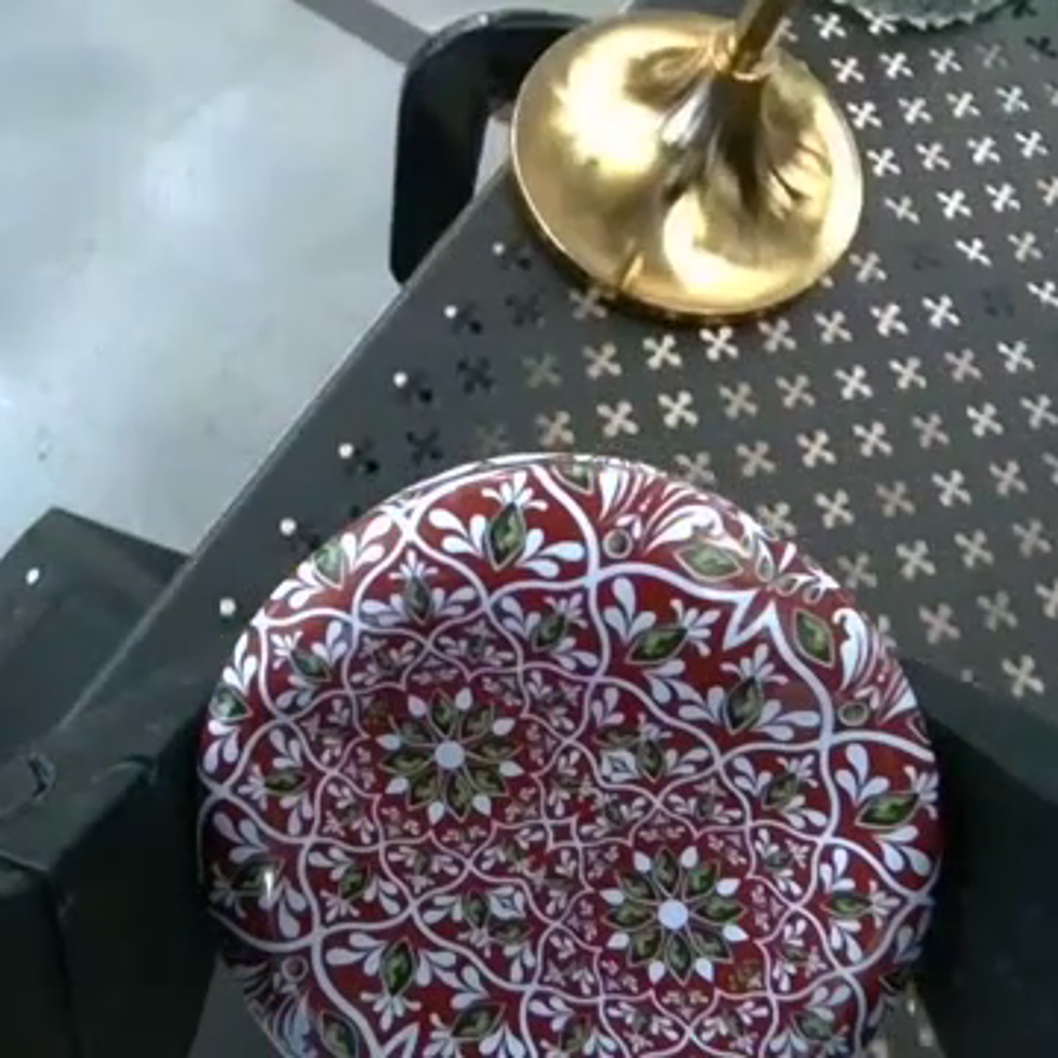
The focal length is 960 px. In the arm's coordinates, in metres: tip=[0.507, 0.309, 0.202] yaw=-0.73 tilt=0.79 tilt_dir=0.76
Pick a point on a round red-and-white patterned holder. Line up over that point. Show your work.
Round red-and-white patterned holder: at (574, 768)
Going straight down, the gripper lands at: (550, 705)
Offset right in the image ≈ -0.003 m
Offset up in the image ≈ -0.013 m
Image right, in the arm's axes = (cos(yaw), sin(yaw)) = (cos(-0.73), sin(-0.73)) = (0.745, -0.667)
Image up, in the arm's axes = (-sin(yaw), cos(yaw)) = (0.667, 0.745)
Move = offset right × image right + offset up × image up = -0.003 × (0.745, -0.667) + (-0.013) × (0.667, 0.745) = (-0.011, -0.008) m
Target = tip + move = (0.507, 0.309) + (-0.011, -0.008) = (0.496, 0.301) m
Distance to move = √((-0.011)² + (-0.008)²) = 0.014 m
Already lined up (within 0.02 m)? 0.014 < 0.02, so yes
